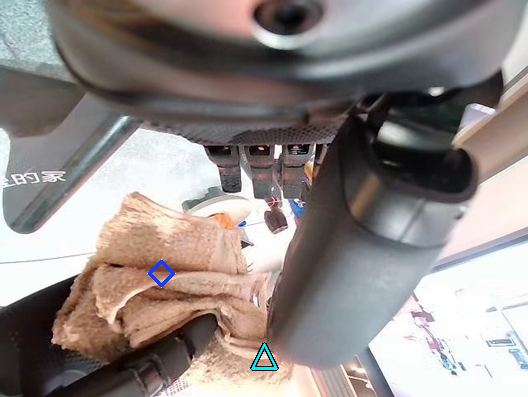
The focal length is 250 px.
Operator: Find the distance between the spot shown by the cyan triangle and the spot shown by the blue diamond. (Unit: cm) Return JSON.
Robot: {"result_cm": 7.5}
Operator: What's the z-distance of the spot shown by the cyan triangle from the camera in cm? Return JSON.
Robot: {"result_cm": 14.3}
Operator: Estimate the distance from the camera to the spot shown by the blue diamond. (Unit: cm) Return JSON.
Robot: {"result_cm": 13.2}
